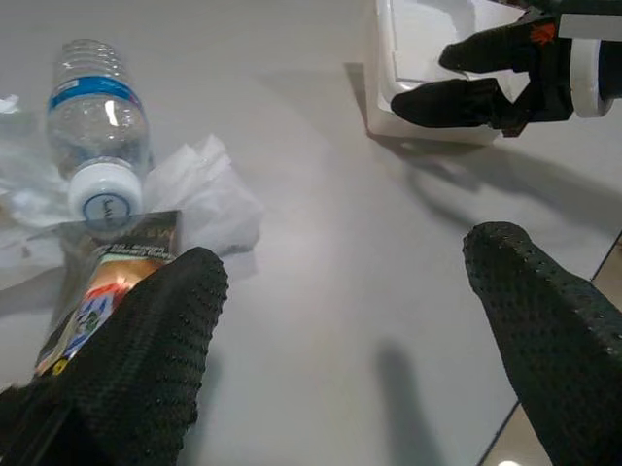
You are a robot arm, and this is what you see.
Question: Please tell me whether the spot at [327, 401] or the snack wrapper at [108, 292] is farther from the camera. Use a full sentence.
Answer: When the spot at [327, 401] and the snack wrapper at [108, 292] are compared by camera distance, the farther is the spot at [327, 401].

Question: What depth does the camera see the spot at [87, 292] at? Use a full sentence.
Answer: The camera depth at the spot at [87, 292] is 132 mm.

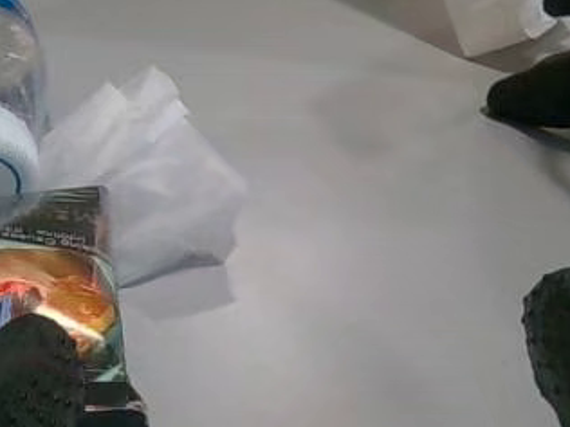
Question: Please tell me whether the spot at [141, 327] or the snack wrapper at [71, 280] is farther from the camera. Use a full sentence.
Answer: When the spot at [141, 327] and the snack wrapper at [71, 280] are compared by camera distance, the farther is the spot at [141, 327].

Question: What depth does the camera see the spot at [338, 355] at? Use a full sentence.
Answer: The camera depth at the spot at [338, 355] is 192 mm.

